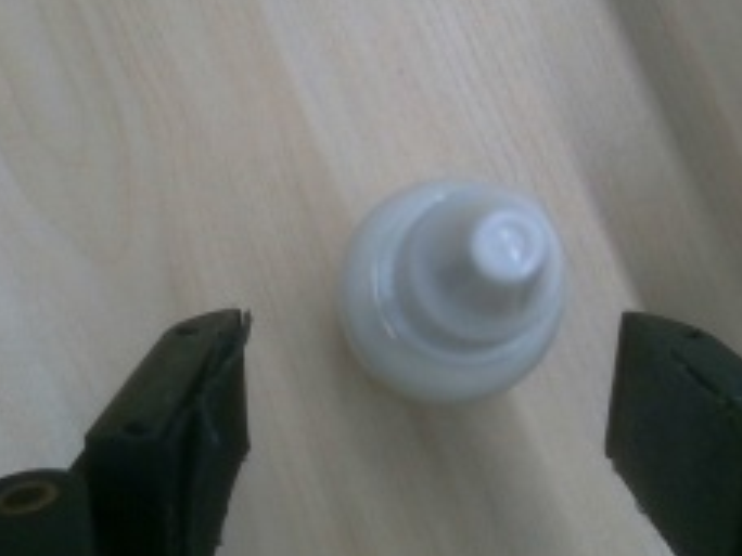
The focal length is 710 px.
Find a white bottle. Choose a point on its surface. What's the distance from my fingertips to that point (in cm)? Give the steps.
Where the fingertips would meet: pixel (418, 366), depth ≈ 11.2 cm
White bottle: pixel (447, 320), depth ≈ 13.9 cm
Ahead = object depth − fingertip depth = 13.9 − 11.2 = 2.7 cm
Right of the fingertips ≈ 0.8 cm
Down from the fingertips ≈ -0.7 cm
Distance = √(ahead² + right² + down²) = √(2.7² + 0.8² + (-0.7)²) = 2.9 cm
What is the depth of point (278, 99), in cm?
14.5
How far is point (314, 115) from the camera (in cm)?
14.5
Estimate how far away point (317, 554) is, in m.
0.14
